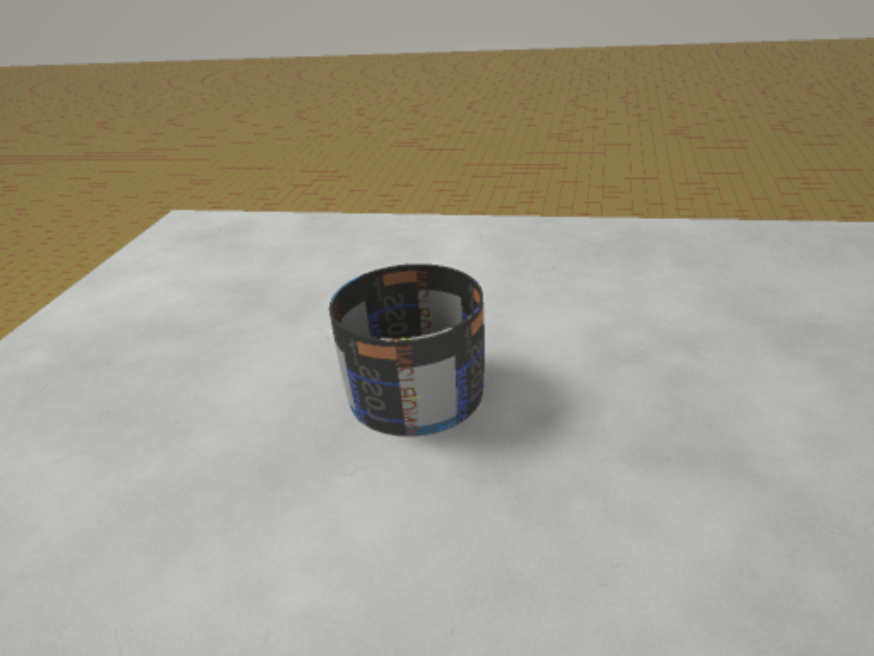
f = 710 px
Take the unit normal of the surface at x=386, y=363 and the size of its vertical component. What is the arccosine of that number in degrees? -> 90
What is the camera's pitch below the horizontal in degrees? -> 32
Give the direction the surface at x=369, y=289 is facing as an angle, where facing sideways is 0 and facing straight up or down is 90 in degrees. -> 0
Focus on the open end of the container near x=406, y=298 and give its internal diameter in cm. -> 5
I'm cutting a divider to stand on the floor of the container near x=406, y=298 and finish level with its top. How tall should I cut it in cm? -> 4
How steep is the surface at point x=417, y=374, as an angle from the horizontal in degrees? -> 89
